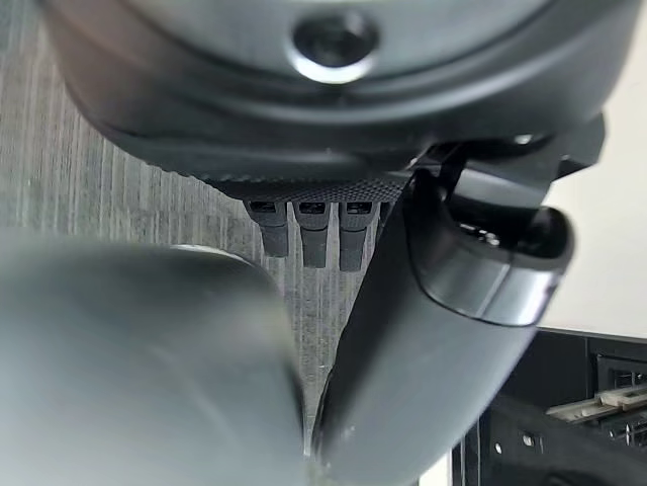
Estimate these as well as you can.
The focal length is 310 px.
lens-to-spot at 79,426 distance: 6.1 cm.
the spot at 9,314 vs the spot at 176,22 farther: The spot at 9,314.
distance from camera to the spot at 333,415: 8.9 cm.
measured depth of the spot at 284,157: 5.8 cm.
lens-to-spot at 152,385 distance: 7.4 cm.
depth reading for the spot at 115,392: 6.9 cm.
